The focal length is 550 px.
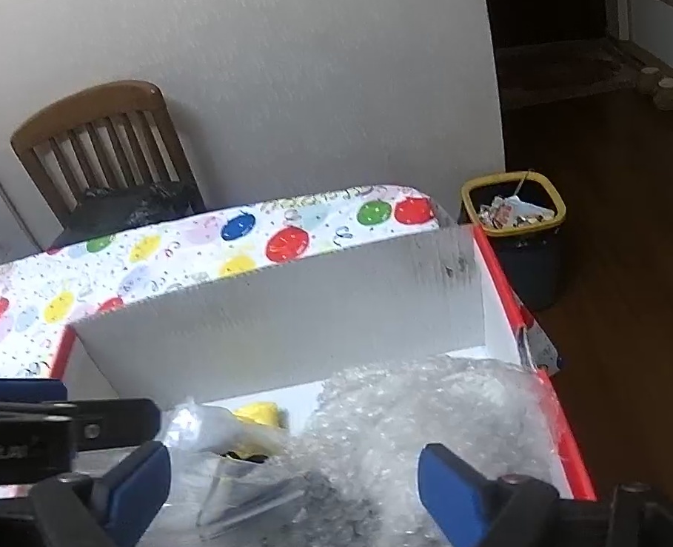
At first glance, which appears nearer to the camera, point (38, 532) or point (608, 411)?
point (38, 532)

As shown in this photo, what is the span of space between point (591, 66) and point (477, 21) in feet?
5.316

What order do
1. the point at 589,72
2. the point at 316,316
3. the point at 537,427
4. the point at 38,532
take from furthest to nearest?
the point at 589,72 → the point at 316,316 → the point at 537,427 → the point at 38,532

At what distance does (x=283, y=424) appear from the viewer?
0.376 meters

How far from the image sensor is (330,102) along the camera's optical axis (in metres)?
1.249

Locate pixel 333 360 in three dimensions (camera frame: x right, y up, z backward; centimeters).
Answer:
(-0.2, -6.2, -38.8)

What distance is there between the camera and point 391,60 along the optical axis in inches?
46.86

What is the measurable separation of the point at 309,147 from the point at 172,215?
37.1 centimetres

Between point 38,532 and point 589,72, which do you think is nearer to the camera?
point 38,532

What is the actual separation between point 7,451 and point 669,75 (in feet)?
9.144

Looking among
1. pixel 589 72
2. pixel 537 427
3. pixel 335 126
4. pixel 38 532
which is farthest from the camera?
pixel 589 72

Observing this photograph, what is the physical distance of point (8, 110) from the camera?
1170 mm

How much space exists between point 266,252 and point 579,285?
1.128m

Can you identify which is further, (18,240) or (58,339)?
(18,240)

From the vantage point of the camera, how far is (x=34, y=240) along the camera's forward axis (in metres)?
1.418

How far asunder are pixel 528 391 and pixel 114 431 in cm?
17.2

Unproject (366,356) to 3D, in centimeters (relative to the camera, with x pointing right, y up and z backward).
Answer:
(2.1, -5.8, -38.7)

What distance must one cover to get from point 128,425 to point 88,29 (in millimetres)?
1187

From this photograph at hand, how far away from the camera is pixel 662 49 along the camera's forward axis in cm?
219.4

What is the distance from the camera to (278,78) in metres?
1.204

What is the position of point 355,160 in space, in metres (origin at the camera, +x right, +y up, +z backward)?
(0.047, 0.280, -1.354)

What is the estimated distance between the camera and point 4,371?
49.8 centimetres

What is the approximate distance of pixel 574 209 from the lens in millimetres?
1640
